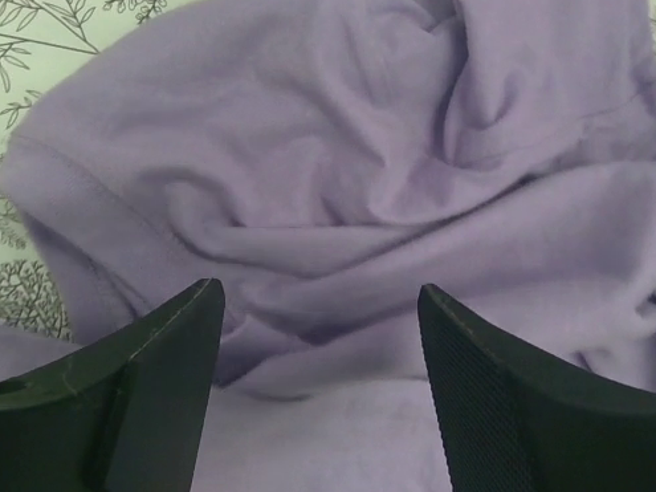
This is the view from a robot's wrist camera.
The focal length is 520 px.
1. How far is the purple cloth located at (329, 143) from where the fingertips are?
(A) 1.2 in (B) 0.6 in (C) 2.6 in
(C)
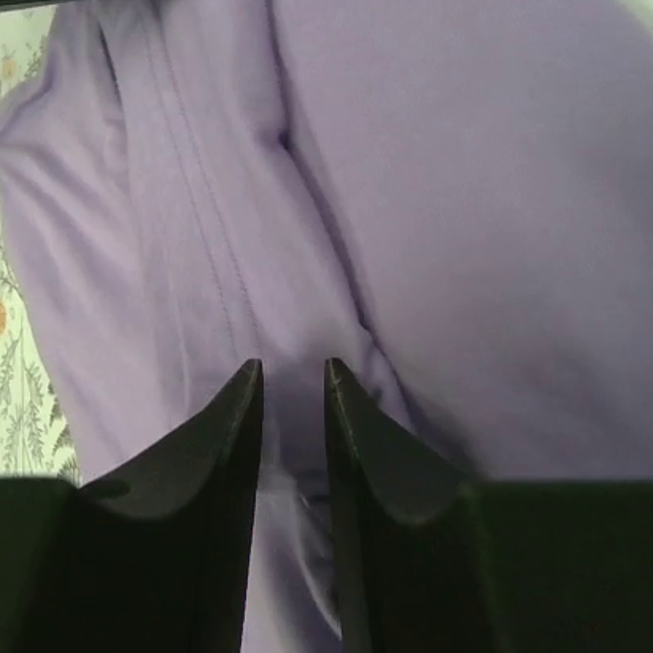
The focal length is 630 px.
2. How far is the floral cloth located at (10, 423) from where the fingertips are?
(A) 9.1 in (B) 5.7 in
(A)
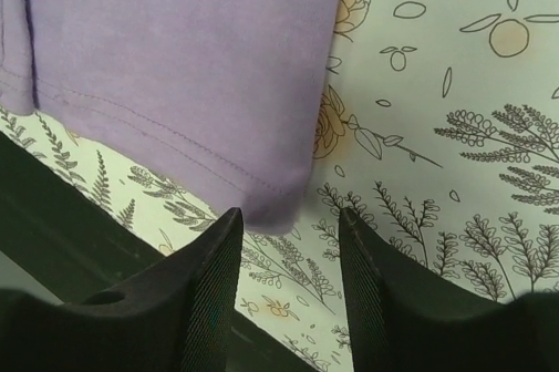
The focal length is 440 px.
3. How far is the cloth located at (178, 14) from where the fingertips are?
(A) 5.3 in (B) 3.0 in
(B)
